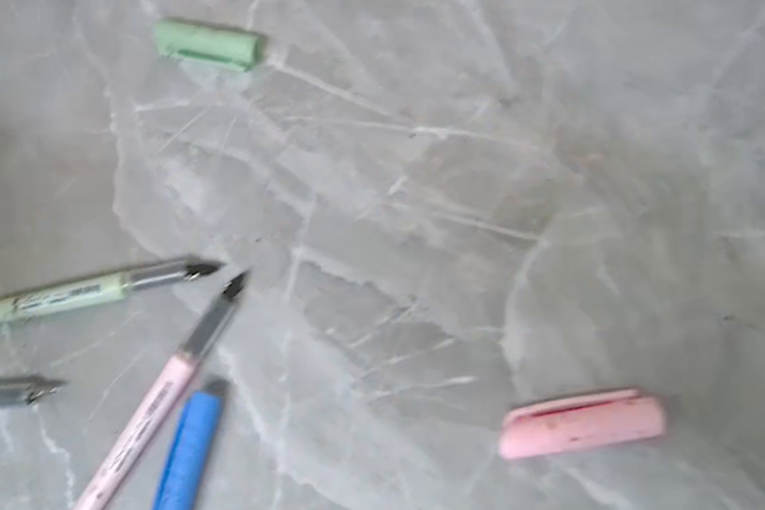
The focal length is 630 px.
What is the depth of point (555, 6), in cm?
29.6
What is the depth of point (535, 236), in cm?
26.7
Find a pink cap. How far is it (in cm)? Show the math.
Position in the image: (581, 423)
Endpoints: (500, 437), (663, 407)
Size in pixels = sqrt((663 - 500)^2 + (437 - 407)^2) = 166 px
True size: about 5.9 cm
Distance from the camera = focal length * true size / size in pixels = 630 * 5.9 / 166 = 22.4 cm
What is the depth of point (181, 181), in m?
0.307
